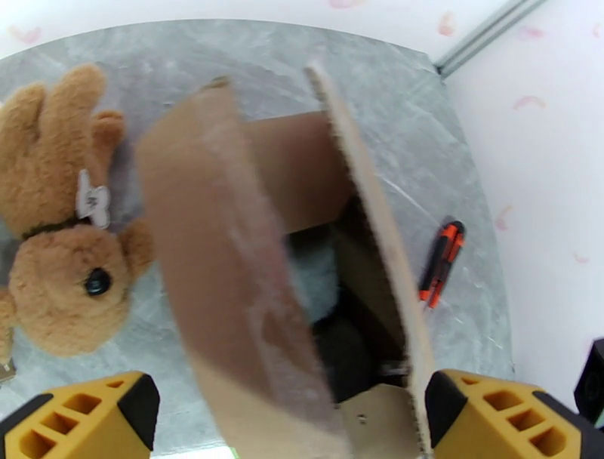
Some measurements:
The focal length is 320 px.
[request] Does the white bone-shaped tag need to move down or up in the image so that it reaches the plush toy?
1) up 2) down
[reply] 2) down
[request] Which side of the gripper jaws is the plush toy on in the image, right or left?
1) right 2) left
[reply] 2) left
[request] Choose right or left: which way should the white bone-shaped tag move to be centred horizontally in this photo?
1) left 2) right
[reply] 2) right
